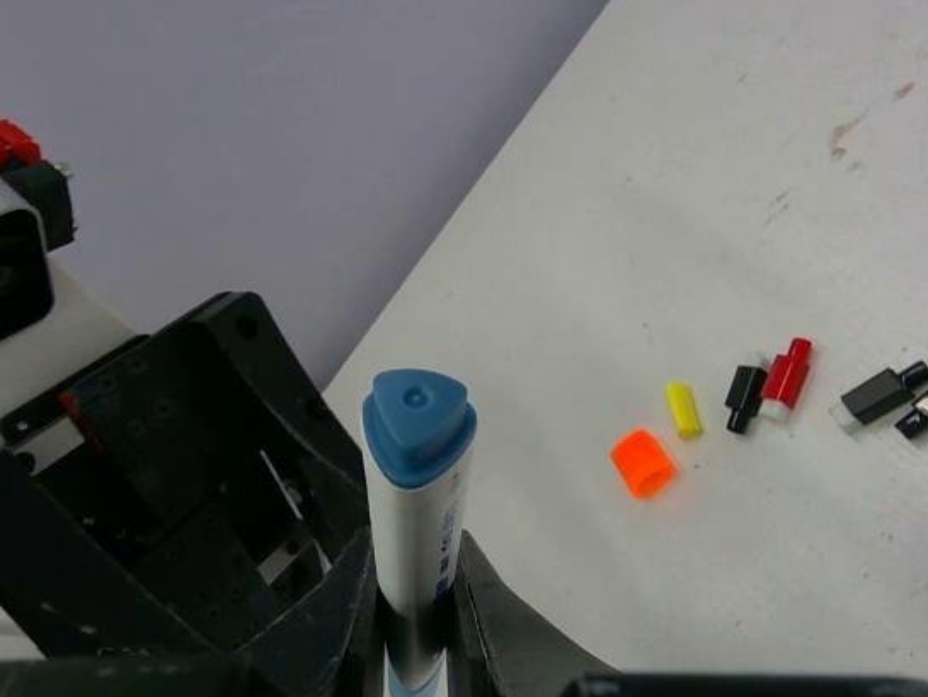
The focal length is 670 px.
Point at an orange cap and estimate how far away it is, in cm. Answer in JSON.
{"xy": [641, 460], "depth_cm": 36.2}
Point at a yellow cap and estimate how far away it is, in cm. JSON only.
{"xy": [683, 406], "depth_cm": 36.0}
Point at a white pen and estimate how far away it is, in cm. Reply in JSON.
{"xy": [418, 411], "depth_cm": 7.8}
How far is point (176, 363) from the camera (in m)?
0.194
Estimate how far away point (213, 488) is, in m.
0.202
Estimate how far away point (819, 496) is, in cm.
29.7
